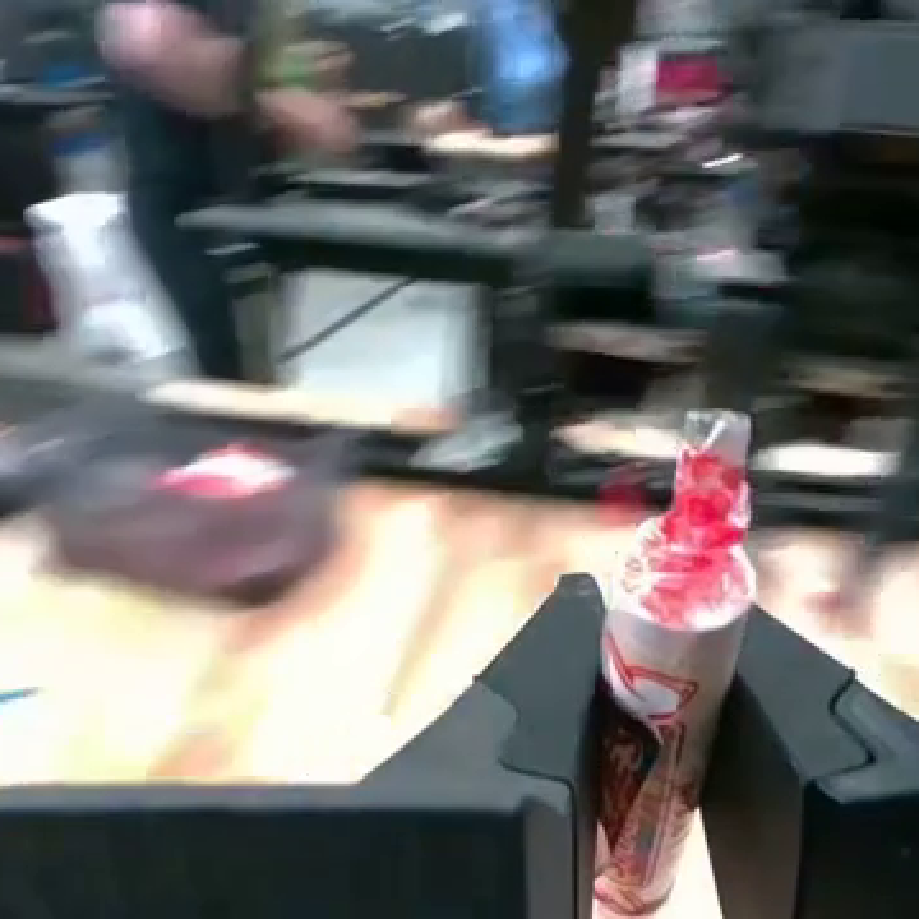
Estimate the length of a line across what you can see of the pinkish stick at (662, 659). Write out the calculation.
Real span ≈ 1.2 cm
Edges: (600, 642), (731, 678)
Span in pixels = √((731 − 600)² + (678 − 642)²) = 136 px
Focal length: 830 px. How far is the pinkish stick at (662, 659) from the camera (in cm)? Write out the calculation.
Depth = focal length × real span ÷ span in pixels = 830 × 1.2 ÷ 136 = 7.3 cm
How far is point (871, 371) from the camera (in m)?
0.225
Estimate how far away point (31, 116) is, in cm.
357.2
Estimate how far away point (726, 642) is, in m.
0.074
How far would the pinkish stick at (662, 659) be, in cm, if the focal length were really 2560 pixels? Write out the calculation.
Depth = focal length × real span ÷ span in pixels = 2560 × 1.2 ÷ 136 = 22.6 cm
